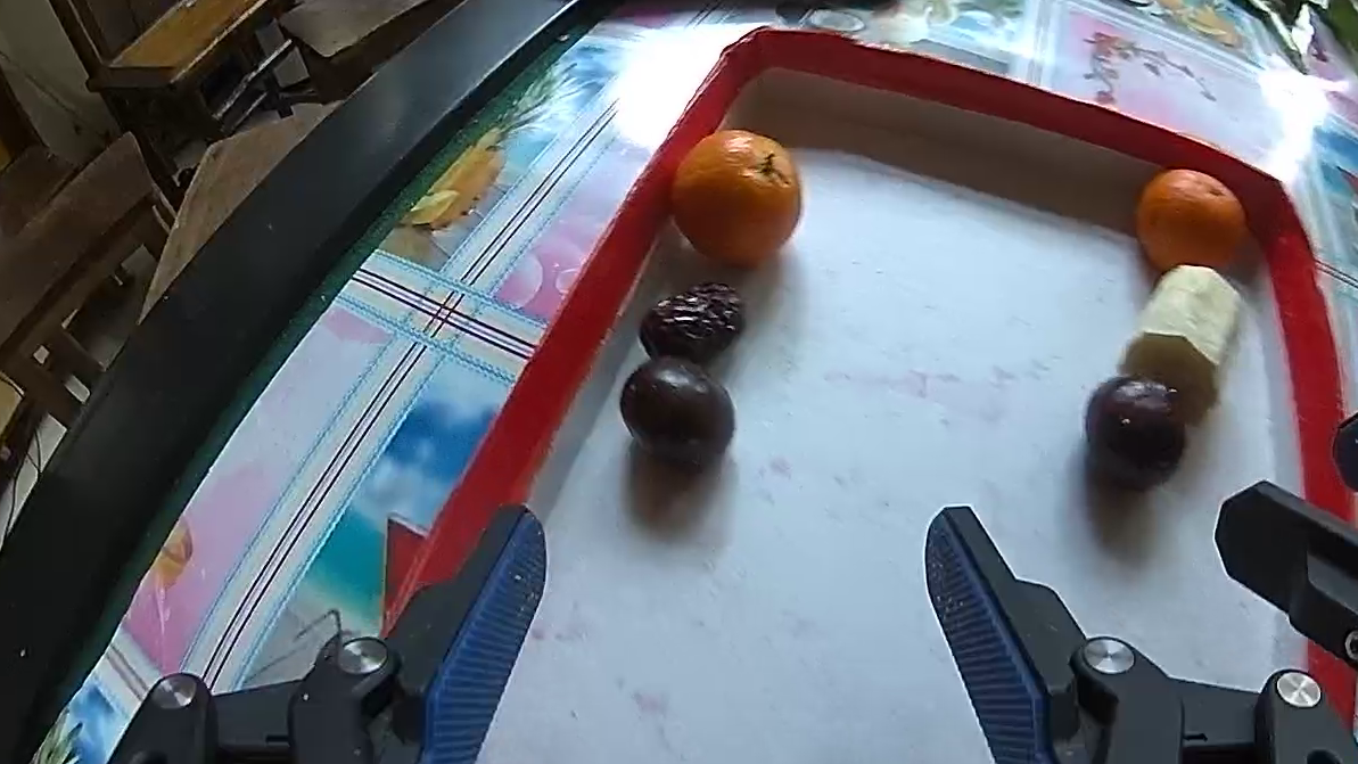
If the dark round fruit at 676,413 should be pushed away from the pale cut fruit chunk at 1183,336, do the fingers go on its left or right side in the camera image?
right
Would the dark round fruit at 676,413 have to move rightward in the image to sit directly above or below the pale cut fruit chunk?
yes
